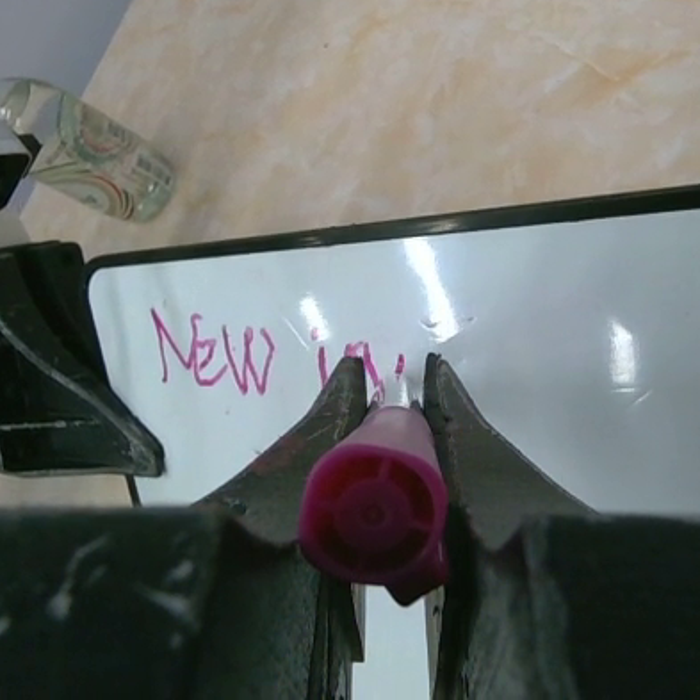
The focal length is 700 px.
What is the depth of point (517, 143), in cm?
38.3
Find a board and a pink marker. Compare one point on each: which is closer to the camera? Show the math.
Board: pixel (651, 362), depth ≈ 17.5 cm
Pink marker: pixel (374, 508), depth ≈ 7.3 cm
Compare the depths: 7.3 < 17.5
Answer: pink marker
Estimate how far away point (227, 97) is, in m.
0.56
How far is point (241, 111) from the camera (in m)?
0.54
